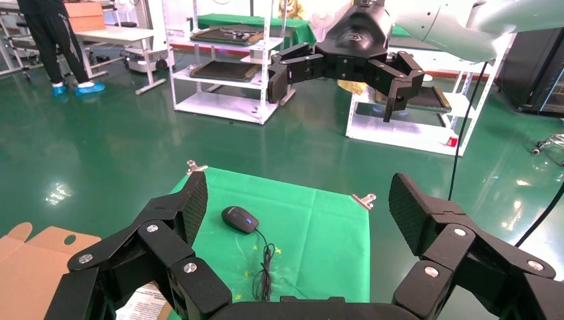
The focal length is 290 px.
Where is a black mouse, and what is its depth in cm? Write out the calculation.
Location: (240, 219)
Opposite edges: (224, 210), (256, 228)
Apparent size = √((256 - 224)² + (228 - 210)²) = 37 px
True size ≈ 10.0 cm
Depth = focal length · true size / apparent size = 290 · 10.0 / 37 = 78.4 cm
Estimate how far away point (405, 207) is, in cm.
14.0
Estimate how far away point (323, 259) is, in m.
0.69
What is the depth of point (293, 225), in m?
0.78
